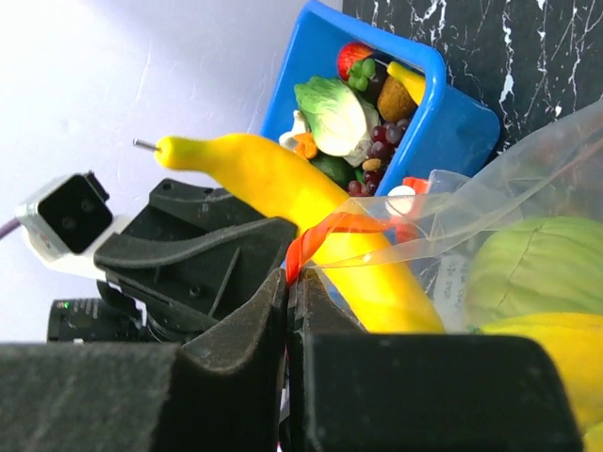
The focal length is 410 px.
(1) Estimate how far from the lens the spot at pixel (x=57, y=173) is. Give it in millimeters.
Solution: 616
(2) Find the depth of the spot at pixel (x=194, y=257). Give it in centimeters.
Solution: 23.3
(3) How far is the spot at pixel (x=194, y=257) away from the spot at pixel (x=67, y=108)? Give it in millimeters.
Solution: 520
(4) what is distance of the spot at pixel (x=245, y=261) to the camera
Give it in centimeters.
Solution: 22.6
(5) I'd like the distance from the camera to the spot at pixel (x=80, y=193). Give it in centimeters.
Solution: 26.7
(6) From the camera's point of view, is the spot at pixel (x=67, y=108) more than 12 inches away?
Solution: Yes.
